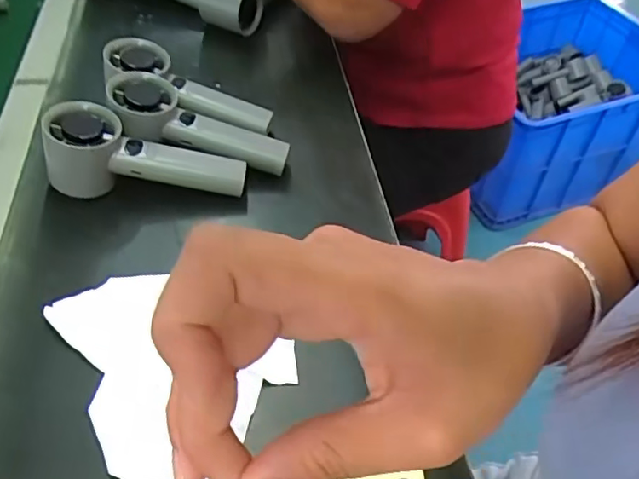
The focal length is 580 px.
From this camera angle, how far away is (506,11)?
748 millimetres

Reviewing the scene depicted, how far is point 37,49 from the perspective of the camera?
23.35 inches

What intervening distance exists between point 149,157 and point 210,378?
350 mm

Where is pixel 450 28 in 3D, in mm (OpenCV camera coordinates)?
(155, -249, 684)

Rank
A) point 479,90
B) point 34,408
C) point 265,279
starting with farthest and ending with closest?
point 479,90
point 34,408
point 265,279

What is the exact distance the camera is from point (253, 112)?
529 millimetres

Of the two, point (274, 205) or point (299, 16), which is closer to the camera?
point (274, 205)

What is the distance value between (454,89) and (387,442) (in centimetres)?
69.8

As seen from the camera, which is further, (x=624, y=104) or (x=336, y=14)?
(x=624, y=104)

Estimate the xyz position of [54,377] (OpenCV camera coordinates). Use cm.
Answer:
(-16.6, 8.6, 36.1)

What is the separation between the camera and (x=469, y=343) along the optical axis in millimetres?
158

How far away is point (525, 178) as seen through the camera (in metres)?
1.430

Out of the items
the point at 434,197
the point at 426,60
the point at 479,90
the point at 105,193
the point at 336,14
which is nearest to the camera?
the point at 105,193

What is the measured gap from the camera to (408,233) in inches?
53.39

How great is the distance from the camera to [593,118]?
138.3cm

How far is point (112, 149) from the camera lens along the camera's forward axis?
45.3 centimetres

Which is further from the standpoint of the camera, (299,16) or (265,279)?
(299,16)

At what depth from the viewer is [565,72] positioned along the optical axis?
1.819 metres

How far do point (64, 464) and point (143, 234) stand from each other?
184 millimetres

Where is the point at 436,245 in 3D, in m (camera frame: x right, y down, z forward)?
(0.280, 0.013, 1.379)

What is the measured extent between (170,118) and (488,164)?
575 millimetres

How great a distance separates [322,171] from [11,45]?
37.6cm

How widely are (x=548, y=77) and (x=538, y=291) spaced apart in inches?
71.29
